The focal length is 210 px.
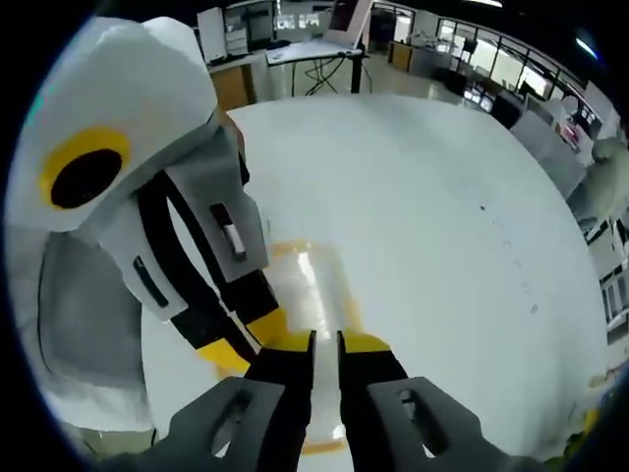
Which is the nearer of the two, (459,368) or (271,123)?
(459,368)

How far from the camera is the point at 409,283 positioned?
0.237m

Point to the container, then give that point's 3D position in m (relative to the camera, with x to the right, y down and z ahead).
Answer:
(314,285), at (-0.008, 0.053, 0.238)

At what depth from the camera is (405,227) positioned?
279 millimetres

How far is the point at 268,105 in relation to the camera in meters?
0.504

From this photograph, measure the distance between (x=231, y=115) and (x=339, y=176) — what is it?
0.415m

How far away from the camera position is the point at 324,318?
21.9 cm

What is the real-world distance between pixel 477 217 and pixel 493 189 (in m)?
0.136

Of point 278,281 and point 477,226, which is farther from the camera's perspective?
point 477,226

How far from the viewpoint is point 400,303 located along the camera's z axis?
22.5cm

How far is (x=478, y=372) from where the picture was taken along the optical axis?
0.168 meters

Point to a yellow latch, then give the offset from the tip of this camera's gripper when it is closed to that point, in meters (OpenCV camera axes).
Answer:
(287, 249), offset (-0.055, -0.043, 0.135)

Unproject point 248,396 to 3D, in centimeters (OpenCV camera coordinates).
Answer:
(-2.3, 4.9, 4.8)

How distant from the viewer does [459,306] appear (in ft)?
0.713

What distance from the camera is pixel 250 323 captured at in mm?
95

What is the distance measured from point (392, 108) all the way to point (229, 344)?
2.119ft

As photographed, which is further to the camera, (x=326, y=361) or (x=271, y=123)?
(x=271, y=123)

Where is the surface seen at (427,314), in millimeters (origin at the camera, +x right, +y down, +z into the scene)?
(126, 89, 216)

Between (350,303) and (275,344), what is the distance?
0.149 metres
